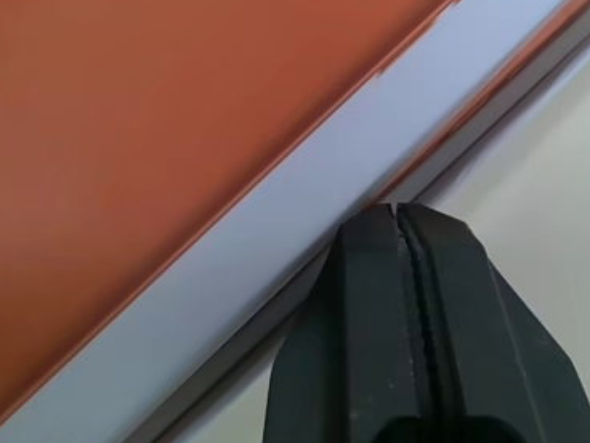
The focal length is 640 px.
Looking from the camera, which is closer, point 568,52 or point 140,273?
point 140,273

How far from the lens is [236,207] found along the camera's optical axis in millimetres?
76

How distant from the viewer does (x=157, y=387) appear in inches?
3.04

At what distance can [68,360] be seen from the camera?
7.9cm

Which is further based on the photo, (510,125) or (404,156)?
(510,125)

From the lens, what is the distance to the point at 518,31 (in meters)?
0.081

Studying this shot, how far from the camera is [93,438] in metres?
0.076

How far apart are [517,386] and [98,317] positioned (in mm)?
53

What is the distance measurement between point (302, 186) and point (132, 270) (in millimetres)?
26

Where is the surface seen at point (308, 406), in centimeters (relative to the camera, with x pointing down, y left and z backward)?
(1.8, -0.1, -6.2)

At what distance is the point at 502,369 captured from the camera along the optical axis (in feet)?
0.203

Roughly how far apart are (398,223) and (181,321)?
30 millimetres

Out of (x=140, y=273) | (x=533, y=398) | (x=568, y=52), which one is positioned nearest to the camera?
(x=533, y=398)

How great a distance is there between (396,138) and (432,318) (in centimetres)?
2.4

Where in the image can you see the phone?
(579, 4)

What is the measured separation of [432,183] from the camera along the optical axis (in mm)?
106

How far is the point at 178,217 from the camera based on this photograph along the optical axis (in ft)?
0.282

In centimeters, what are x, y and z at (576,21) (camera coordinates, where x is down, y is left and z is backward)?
(-3.9, -5.5, -11.8)
